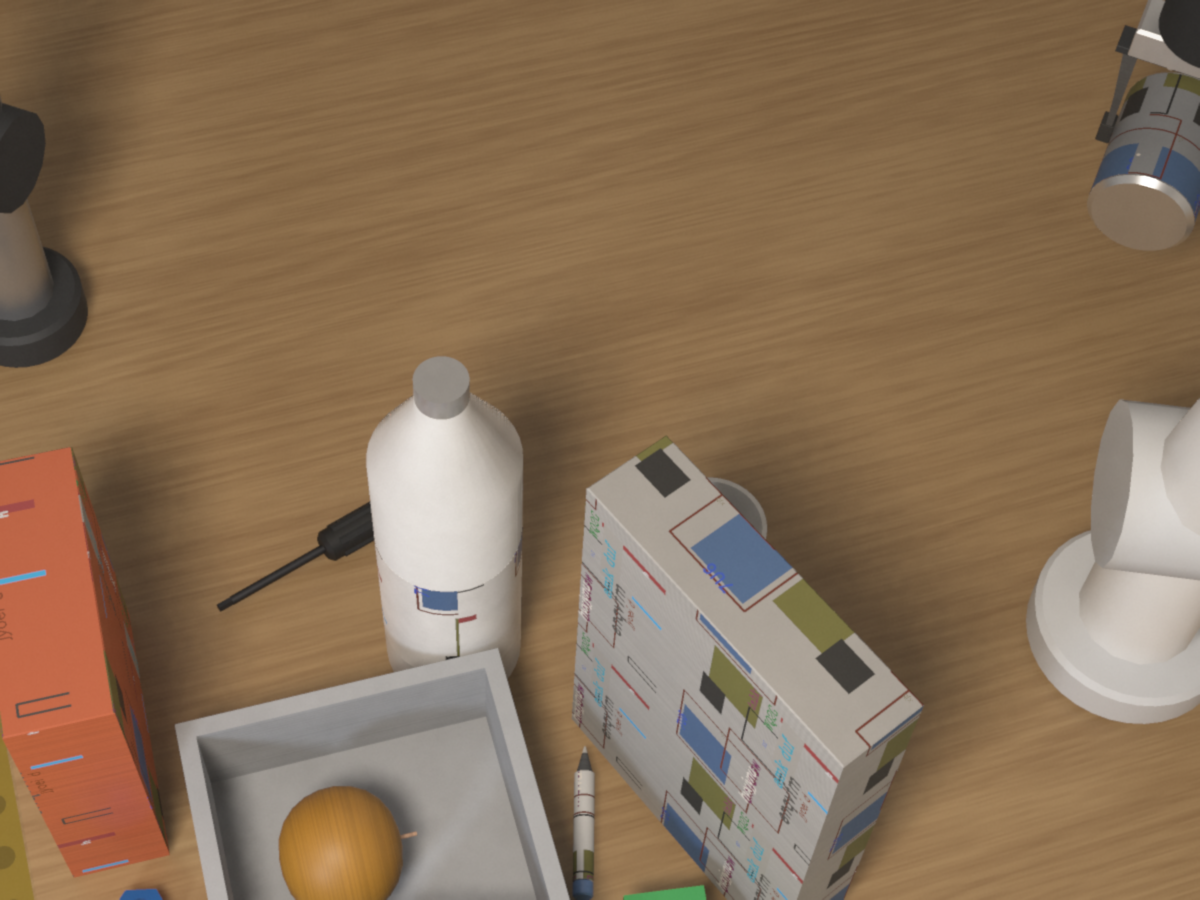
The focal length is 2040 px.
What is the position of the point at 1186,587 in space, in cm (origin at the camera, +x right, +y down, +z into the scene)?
(35.3, 8.3, 122.8)

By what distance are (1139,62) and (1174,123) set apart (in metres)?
0.254

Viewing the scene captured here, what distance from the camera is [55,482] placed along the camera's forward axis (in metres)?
1.156

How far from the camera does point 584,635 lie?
120.7 centimetres

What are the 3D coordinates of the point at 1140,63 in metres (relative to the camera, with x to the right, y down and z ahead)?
(0.435, -0.311, 1.642)

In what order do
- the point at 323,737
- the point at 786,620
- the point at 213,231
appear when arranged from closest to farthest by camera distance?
the point at 786,620 < the point at 323,737 < the point at 213,231

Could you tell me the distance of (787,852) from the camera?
112.4 cm

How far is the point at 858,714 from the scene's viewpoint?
1009 mm

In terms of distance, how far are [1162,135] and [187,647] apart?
74.4 centimetres

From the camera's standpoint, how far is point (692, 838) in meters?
1.249

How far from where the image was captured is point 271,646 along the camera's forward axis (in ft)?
4.392

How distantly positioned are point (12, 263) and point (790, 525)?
21.89 inches

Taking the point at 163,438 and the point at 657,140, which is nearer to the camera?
the point at 163,438

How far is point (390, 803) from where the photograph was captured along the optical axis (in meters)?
1.281

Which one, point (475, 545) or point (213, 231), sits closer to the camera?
point (475, 545)

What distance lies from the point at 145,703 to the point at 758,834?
0.420 m

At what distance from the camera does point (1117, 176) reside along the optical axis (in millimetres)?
1391
